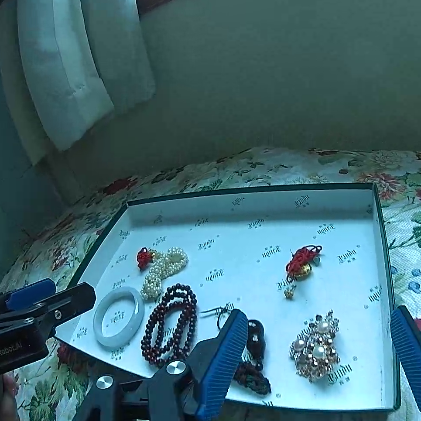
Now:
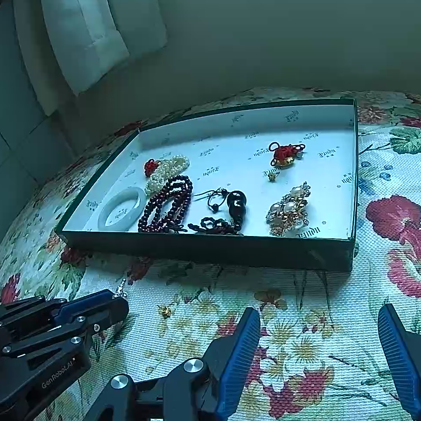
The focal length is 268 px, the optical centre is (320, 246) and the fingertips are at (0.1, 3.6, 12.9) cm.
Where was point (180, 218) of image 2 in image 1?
[188, 345]
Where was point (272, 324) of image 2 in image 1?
out of view
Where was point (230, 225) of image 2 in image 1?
[250, 364]
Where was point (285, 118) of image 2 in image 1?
[293, 204]
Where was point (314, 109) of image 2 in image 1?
[327, 194]
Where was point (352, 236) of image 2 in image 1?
[396, 402]
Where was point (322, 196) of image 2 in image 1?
[349, 322]
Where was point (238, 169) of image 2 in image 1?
[247, 276]
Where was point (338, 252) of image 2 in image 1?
[378, 414]
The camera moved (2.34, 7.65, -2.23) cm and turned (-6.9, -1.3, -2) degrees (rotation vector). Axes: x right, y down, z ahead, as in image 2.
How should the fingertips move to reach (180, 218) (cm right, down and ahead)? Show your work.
Match in image 1: (188, 345)
Lens distortion: too large to triangulate
Depth: about 21.5 cm
Right of the camera: about -12.5 cm
Down from the camera: about -2.4 cm
From the fingertips = (right, down, depth) - fingertips = (-12.5, -2.4, 21.5) - (0.1, 3.6, 12.9) = (-12.6, -6.0, 8.6) cm
If I closed now, would that point be between the fingertips? no
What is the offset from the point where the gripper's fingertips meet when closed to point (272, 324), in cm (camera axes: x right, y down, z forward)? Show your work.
Match in image 1: out of view, so can't triangulate
Depth: about 16.0 cm
Right of the camera: about -2.9 cm
Down from the camera: about 4.9 cm
From the fingertips = (right, down, depth) - fingertips = (-2.9, 4.9, 16.0) - (0.1, 3.6, 12.9) = (-3.0, 1.3, 3.1) cm
If I closed now, would that point be between the fingertips? no
